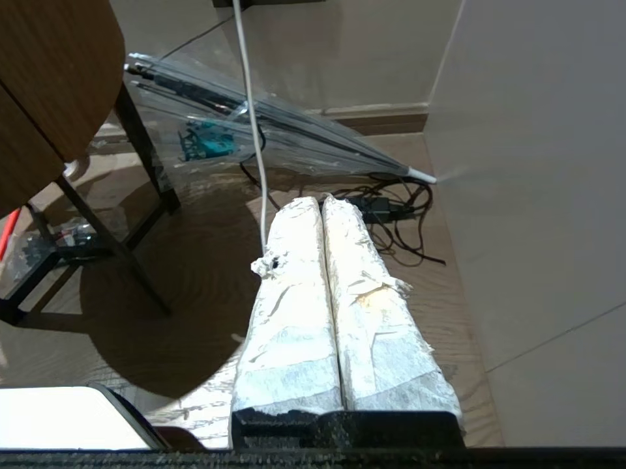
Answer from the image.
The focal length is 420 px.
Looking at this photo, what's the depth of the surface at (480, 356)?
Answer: About 0.679m
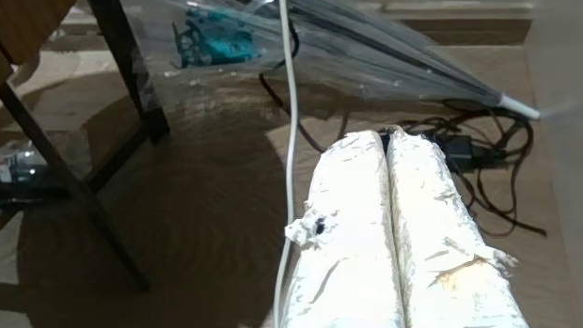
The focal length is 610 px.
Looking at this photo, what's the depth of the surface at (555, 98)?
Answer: About 0.734m
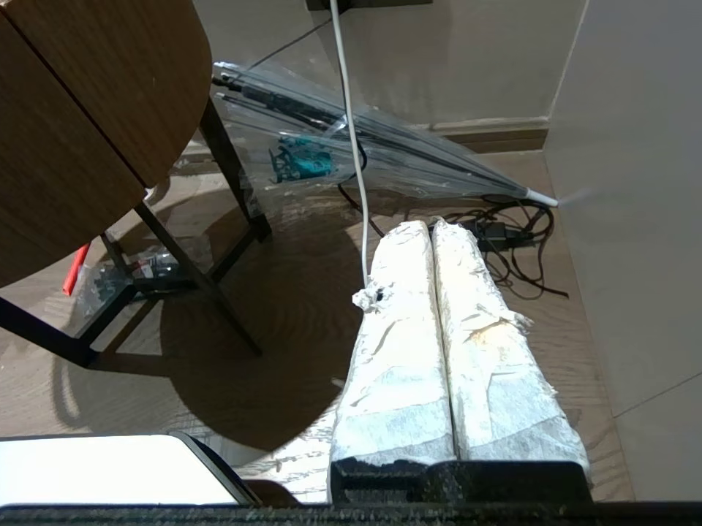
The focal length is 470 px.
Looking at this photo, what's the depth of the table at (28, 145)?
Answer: About 0.306m
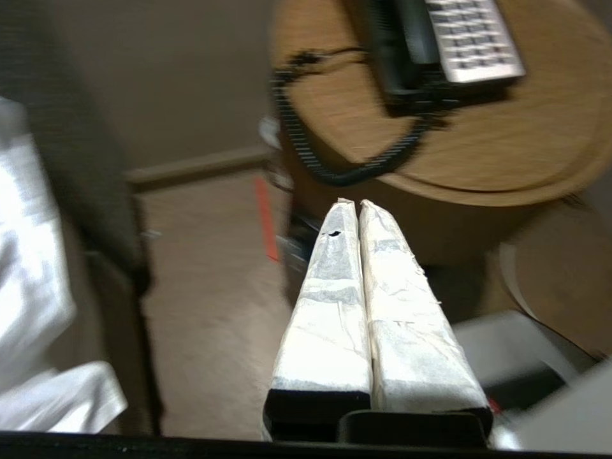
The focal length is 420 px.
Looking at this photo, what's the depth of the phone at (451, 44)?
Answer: About 0.433m
